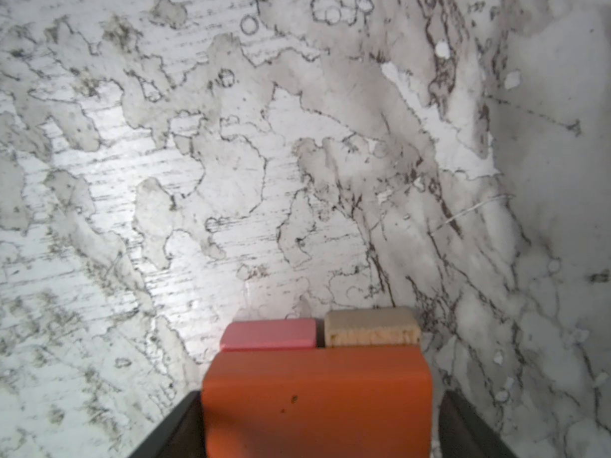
If you packed items into a bag while scanning the picture left to right, would the tan cube at (371, 328) go in after the pink block at (267, 335)? Return JSON.
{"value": "yes"}
If a robot mixed up left and right and fetched what it thought was the left one of the tan cube at (371, 328) and the pink block at (267, 335) in this image, which would it bring, the tan cube at (371, 328) or the pink block at (267, 335)? Return JSON.
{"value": "the tan cube"}
If you cropped rows off the top of the photo one at a time, which of the orange slab at (316, 415) or the pink block at (267, 335) would disappear first? Return JSON.
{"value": "the pink block"}
